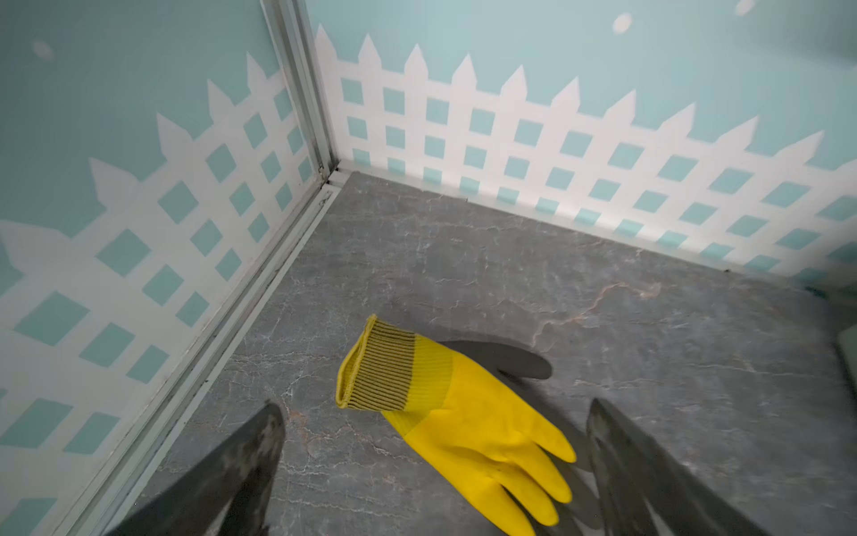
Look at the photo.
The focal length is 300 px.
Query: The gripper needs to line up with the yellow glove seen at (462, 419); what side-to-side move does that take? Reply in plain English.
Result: Around 2.6 cm right.
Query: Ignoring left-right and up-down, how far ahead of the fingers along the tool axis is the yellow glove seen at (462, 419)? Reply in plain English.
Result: 11.0 cm from the fingertips.
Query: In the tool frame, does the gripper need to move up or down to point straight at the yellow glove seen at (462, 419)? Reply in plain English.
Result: You'd move down.
